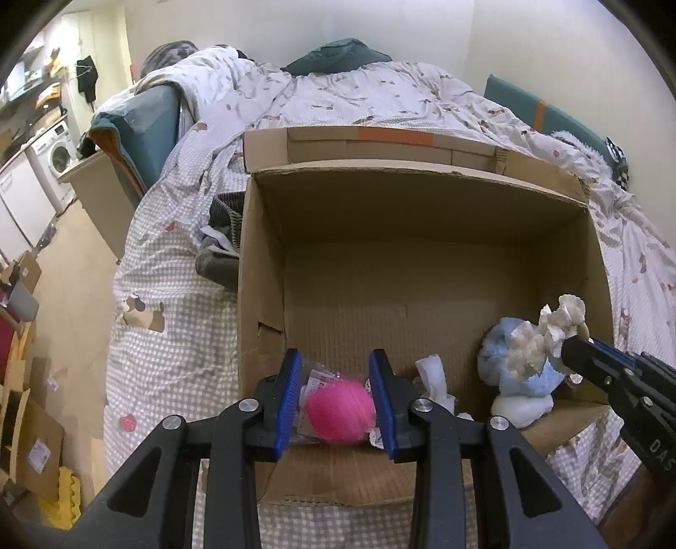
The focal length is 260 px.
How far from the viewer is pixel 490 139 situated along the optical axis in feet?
2.041

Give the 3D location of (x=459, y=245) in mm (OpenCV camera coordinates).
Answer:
(124, -42, 238)

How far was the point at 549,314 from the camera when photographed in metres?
0.108

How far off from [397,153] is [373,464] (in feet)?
1.070

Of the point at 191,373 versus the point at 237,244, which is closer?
the point at 191,373

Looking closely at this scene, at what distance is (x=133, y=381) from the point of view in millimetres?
205

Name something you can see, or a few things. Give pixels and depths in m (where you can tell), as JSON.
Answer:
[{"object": "open cardboard box", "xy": [423, 270], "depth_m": 0.232}, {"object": "light blue plush", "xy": [538, 384], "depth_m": 0.147}, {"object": "pink plush ball", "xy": [340, 412]}, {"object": "washing machine", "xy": [59, 152]}, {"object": "white frilly doll", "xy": [549, 334], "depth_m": 0.101}]

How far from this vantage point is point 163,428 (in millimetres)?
61

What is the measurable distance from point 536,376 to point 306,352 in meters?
0.193

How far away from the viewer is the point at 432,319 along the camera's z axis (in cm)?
22.1

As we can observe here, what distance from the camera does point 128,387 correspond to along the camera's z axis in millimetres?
201

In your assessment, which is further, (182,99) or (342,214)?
(182,99)

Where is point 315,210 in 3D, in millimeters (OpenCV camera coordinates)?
(-14, -54, 180)

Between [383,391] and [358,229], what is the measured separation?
0.149 metres

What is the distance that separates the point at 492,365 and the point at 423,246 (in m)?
0.128

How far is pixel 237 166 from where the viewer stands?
0.419 m

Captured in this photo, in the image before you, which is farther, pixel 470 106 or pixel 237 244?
pixel 470 106

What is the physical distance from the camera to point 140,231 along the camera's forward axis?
0.318 metres
